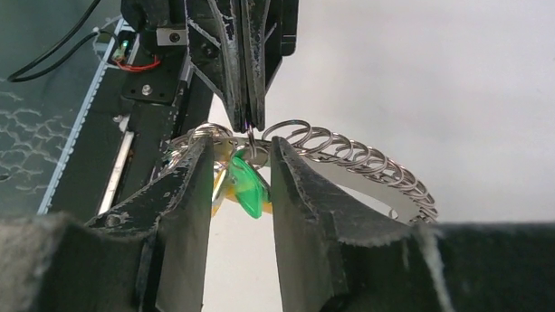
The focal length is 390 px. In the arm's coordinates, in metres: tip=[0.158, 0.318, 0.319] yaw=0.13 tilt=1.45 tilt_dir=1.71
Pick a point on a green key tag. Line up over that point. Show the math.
Green key tag: at (249, 188)
Where the gripper would land: (243, 174)
Error right in the picture: about 0.003 m
Error up in the picture: about -0.003 m
Picture right, in the arm's axes = (cos(yaw), sin(yaw)) = (cos(0.13), sin(0.13)) = (0.992, 0.130)
Picture up, in the arm's axes = (-sin(yaw), cos(yaw)) = (-0.130, 0.992)
Move = error right * picture right + error up * picture up = 0.003 * (0.992, 0.130) + (-0.003) * (-0.130, 0.992) = (0.003, -0.003) m
Goal = tip + move = (0.158, 0.318) + (0.003, -0.003) = (0.161, 0.315) m
Length of the move = sqrt(0.003^2 + (-0.003)^2) = 0.004 m
Lined up before the move (within 0.02 m)? 0.004 < 0.02, so yes
